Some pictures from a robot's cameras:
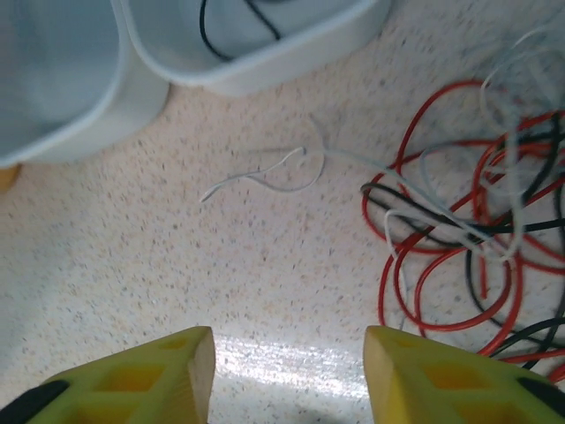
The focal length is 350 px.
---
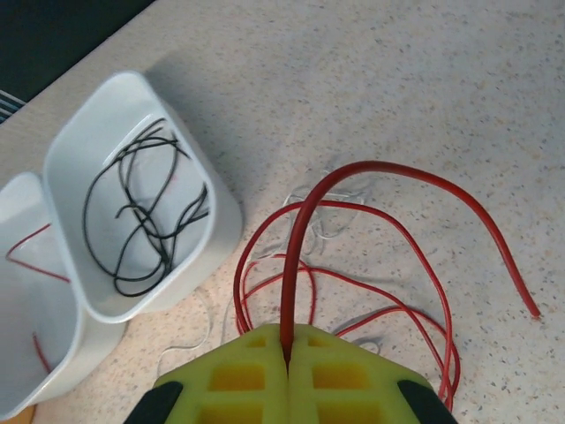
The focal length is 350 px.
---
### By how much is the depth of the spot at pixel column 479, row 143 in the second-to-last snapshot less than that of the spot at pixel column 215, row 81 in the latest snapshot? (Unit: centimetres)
18.4 cm

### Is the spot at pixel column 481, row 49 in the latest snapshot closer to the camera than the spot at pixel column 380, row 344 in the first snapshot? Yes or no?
No

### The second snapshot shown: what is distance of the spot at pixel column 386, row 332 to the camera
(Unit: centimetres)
25.4 cm

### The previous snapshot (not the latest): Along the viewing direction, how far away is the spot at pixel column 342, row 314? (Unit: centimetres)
23.0 cm

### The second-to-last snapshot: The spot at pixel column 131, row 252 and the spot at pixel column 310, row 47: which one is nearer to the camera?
The spot at pixel column 310, row 47

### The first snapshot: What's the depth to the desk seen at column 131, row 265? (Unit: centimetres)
27.8 cm

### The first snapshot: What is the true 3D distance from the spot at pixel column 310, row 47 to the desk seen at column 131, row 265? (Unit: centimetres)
21.1 cm

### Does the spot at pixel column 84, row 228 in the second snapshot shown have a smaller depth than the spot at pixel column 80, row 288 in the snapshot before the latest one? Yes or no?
No

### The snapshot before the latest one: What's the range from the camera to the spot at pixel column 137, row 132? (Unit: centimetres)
27.7 cm

